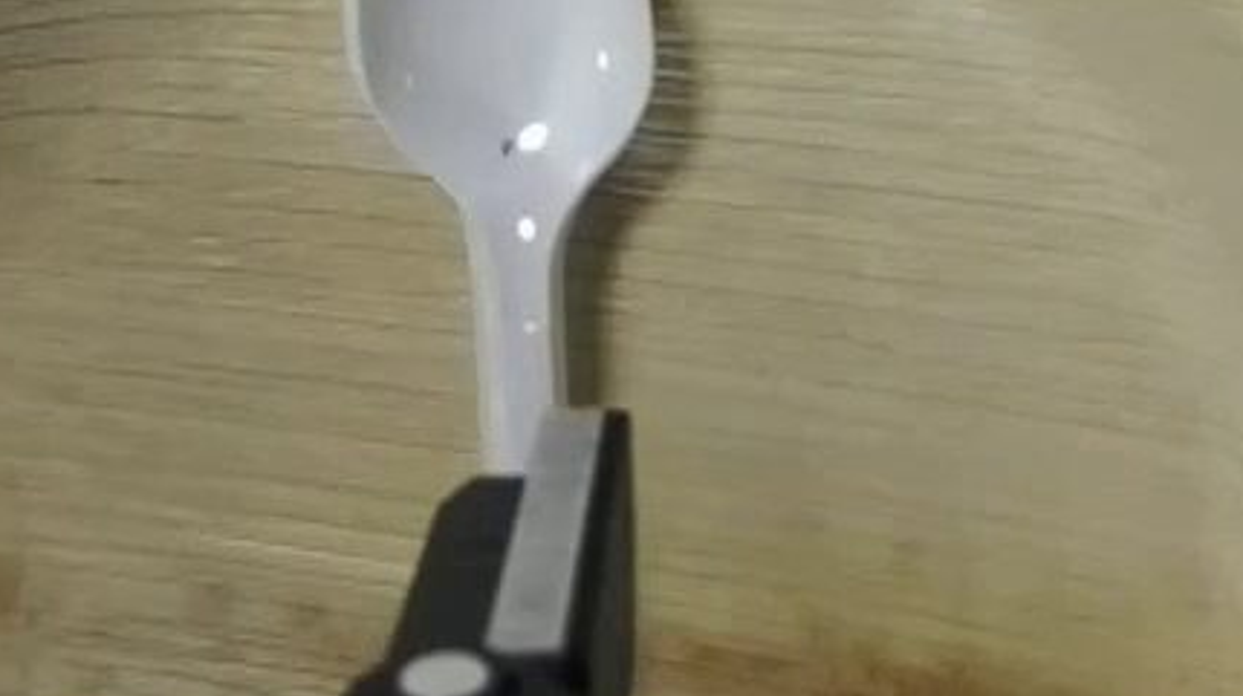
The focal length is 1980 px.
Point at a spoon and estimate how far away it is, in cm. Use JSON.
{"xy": [498, 21], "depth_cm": 24.8}
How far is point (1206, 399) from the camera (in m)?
0.27
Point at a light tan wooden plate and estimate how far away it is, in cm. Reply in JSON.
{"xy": [1050, 310], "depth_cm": 27.4}
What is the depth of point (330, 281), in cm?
27.2
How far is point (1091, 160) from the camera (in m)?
0.27
